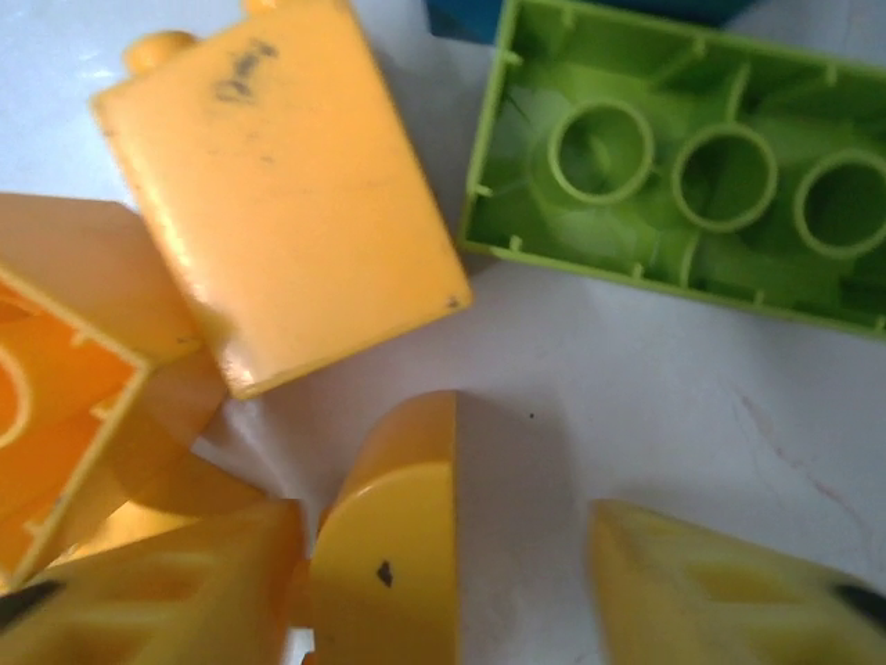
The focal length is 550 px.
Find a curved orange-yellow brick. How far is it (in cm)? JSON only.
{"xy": [381, 554], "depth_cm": 6.9}
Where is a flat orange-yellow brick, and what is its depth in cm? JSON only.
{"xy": [277, 194], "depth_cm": 6.1}
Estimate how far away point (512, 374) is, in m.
0.096
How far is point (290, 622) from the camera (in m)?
0.082
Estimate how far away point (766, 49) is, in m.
0.064
